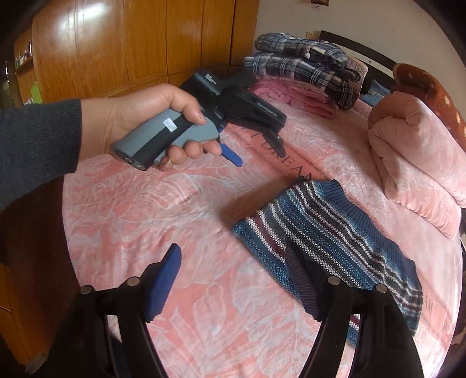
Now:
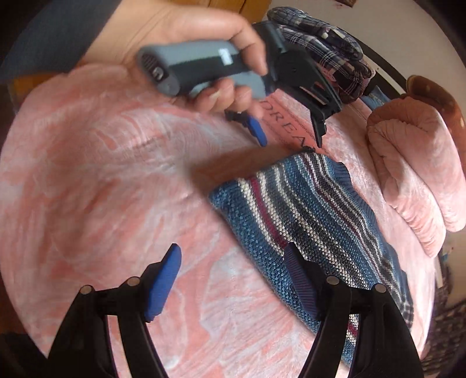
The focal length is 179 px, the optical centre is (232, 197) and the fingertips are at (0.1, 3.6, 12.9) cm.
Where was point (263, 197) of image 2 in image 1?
[264, 225]
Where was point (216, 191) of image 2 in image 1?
[234, 226]
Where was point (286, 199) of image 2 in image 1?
[281, 223]
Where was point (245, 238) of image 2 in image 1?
[255, 251]
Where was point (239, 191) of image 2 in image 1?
[247, 224]
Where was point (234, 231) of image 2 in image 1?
[248, 248]
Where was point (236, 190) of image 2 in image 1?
[245, 224]
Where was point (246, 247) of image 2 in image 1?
[256, 256]
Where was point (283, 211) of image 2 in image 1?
[279, 231]
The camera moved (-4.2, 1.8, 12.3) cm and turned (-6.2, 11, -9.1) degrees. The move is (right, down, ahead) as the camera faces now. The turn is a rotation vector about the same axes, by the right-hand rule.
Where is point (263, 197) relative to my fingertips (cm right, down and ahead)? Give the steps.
Same point in image 1: (264, 225)
Lens distortion: small
With the camera's turn undone = (264, 225) rotated by (6.2, -11, 9.1) degrees = (226, 207)
Disparity in x = 226 − 263 = -37 px
Pixels from centre = 226 − 232 = -6 px
Depth = (focal length × move right − pixels from centre × move ahead) / disparity = (179 × (-4.2) − (-6) × 12.3) / (-37) = (-751.8 − (-73.8)) / (-37) = -678 / (-37) = 18.3 cm
Right of the camera = (x − centre x) × depth / focal length = (263 − 232) × 18.3 / 179 = 3.2 cm
Down from the camera = (y − centre y) × depth / focal length = (197 − 197) × 18.3 / 179 = 0.0 cm
Offset = (right, down, depth) − fingertips = (3.2, 0.0, 18.3) − (0.1, 3.6, 12.9) = (3.1, -3.6, 5.4) cm
Between the fingers? no
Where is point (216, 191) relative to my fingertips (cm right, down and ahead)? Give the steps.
Same point in image 1: (234, 226)
Lens distortion: too large to triangulate
Estimated depth ≈ 17.3 cm
Right of the camera = (x − centre x) × depth / focal length = (216 − 232) × 17.3 / 179 = -1.5 cm
Down from the camera = (y − centre y) × depth / focal length = (191 − 197) × 17.3 / 179 = -0.6 cm
Offset = (right, down, depth) − fingertips = (-1.5, -0.6, 17.3) − (0.1, 3.6, 12.9) = (-1.6, -4.2, 4.4) cm
Between the fingers? no
